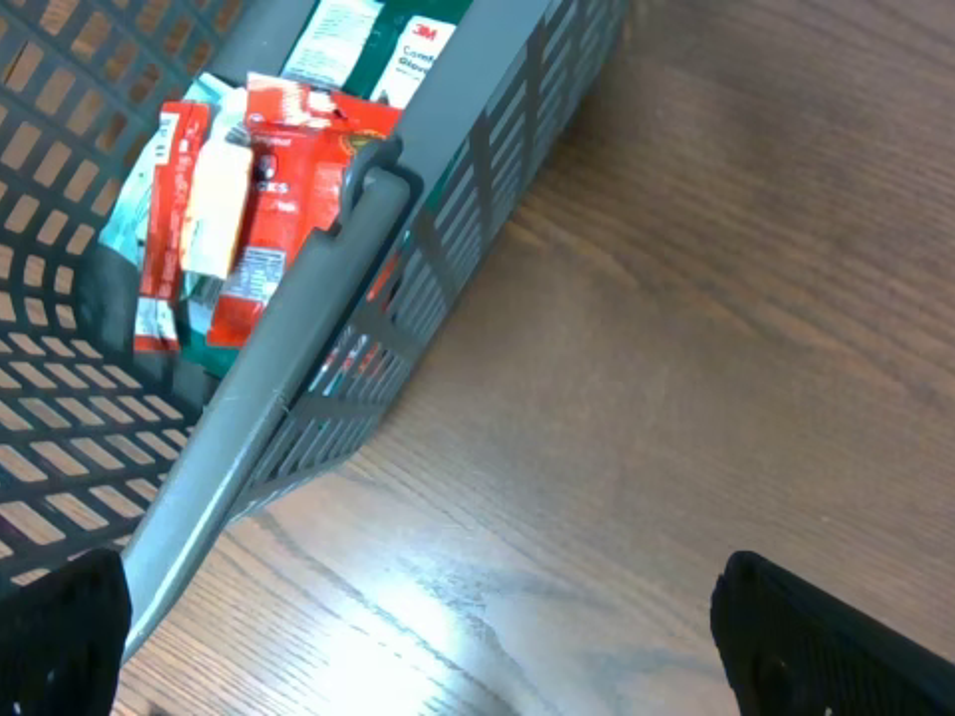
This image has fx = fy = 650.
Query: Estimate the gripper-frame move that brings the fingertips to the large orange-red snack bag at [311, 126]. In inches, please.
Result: Left 2.4 inches, then up 1.1 inches, then forward 13.2 inches
